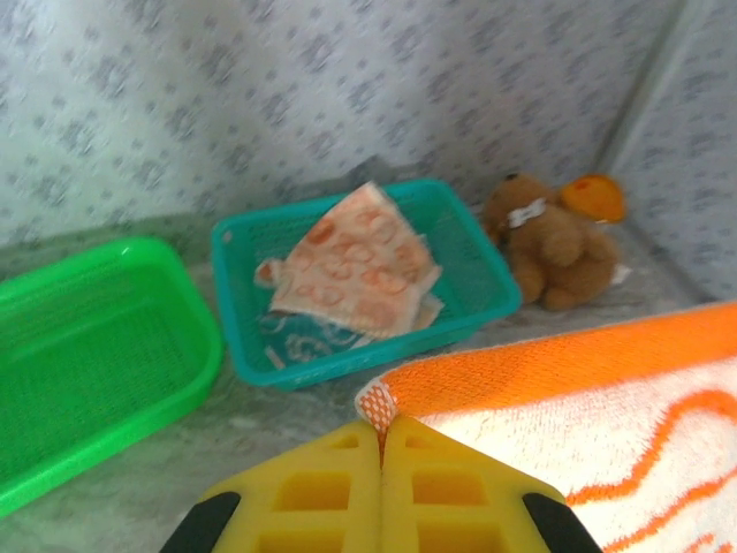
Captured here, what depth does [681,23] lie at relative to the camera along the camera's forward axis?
26.12 inches

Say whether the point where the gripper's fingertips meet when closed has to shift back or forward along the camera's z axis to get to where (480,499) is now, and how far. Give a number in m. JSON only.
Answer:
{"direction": "back", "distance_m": 0.027}

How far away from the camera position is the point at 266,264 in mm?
668

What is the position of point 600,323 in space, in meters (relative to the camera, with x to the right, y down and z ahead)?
(0.335, 0.068, 0.666)

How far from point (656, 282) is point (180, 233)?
75.1 cm

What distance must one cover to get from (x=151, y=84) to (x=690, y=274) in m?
0.858

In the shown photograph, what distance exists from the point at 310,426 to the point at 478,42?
0.546 meters

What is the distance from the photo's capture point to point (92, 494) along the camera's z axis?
1.609 feet

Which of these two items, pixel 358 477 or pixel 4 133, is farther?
pixel 4 133

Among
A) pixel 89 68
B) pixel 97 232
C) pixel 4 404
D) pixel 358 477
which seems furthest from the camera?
pixel 97 232

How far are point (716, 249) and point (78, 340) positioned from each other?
37.62 inches

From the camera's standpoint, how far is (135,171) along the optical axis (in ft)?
1.881

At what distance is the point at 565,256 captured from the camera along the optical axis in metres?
0.604

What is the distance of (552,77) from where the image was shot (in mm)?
688

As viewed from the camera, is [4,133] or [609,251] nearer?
[4,133]

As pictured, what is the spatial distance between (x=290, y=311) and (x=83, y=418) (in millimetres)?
276

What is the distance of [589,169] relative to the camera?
88.1cm

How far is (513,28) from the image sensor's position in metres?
0.604

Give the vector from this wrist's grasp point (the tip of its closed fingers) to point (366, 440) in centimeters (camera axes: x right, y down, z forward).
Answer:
(-0.3, -0.6, -1.3)

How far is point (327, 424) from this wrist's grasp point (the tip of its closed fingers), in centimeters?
48.6

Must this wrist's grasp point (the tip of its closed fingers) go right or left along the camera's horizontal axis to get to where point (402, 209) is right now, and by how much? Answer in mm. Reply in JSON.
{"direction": "right", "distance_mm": 42}

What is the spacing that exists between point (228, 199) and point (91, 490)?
396 millimetres

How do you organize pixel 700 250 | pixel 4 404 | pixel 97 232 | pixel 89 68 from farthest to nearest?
1. pixel 700 250
2. pixel 97 232
3. pixel 4 404
4. pixel 89 68

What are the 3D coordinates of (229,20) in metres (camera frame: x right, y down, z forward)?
(-0.156, -0.277, 0.483)

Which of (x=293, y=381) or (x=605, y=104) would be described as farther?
(x=605, y=104)

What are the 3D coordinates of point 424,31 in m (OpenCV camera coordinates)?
(0.063, -0.310, 0.567)

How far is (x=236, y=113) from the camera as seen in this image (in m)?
0.564
